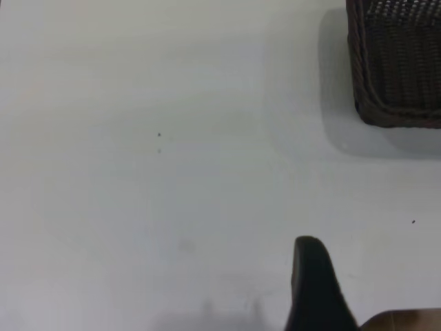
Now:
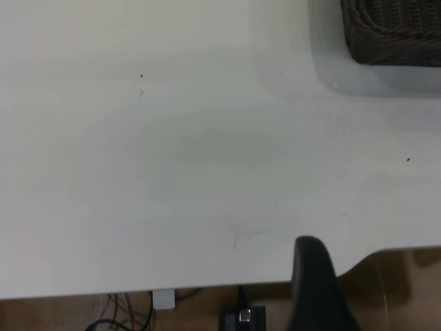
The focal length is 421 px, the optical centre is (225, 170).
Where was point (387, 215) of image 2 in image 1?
[392, 278]
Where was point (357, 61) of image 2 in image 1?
[366, 123]
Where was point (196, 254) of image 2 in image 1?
[208, 313]
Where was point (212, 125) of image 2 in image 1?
[225, 184]
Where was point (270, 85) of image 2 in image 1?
[281, 145]
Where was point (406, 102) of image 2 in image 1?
[412, 164]
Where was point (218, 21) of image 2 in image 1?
[233, 80]
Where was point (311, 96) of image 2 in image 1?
[320, 156]
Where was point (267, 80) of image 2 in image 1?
[278, 140]
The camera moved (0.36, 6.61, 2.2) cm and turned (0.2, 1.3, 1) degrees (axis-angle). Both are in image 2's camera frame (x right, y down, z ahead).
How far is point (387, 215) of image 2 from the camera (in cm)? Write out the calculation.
Match in image 1: (392, 278)
Lens distortion: small
With the camera's turn undone = (392, 278) rotated by (-0.2, -1.3, -1) degrees = (383, 276)
Shift in y = 276 - 215 = 61 px
Pixels from centre = 276 - 170 = 106 px
Depth = (focal length * move down - pixels from centre * move ahead) / shift = (421 * 6.61 - 106 * 2.2) / 61 = (2782.81 - 233.2) / 61 = 2549.61 / 61 = 41.8 cm
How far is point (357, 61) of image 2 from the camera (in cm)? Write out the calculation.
Match in image 1: (366, 123)
Lens distortion: small
With the camera's turn undone = (366, 123) rotated by (-0.2, -1.3, -1) degrees = (355, 122)
Shift in y = 122 - 61 = 61 px
Pixels from centre = 122 - 170 = -48 px
Depth = (focal length * move down - pixels from centre * move ahead) / shift = (421 * 6.61 - (-48) * 2.2) / 61 = (2782.81 - (-105.6)) / 61 = 2888.41 / 61 = 47.4 cm
